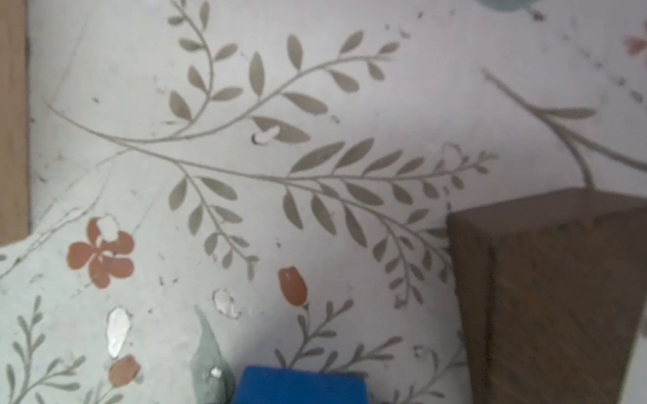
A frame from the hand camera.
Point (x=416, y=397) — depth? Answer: Around 3.8 in
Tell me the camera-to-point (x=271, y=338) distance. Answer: Around 3.8 in
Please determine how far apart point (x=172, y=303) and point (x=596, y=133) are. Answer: Around 4.1 in
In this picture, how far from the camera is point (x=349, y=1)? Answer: Around 3.4 in
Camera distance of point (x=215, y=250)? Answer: Around 3.7 in
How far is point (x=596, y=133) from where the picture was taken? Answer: Around 3.5 in
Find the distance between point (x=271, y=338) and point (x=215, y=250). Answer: Around 1.0 in
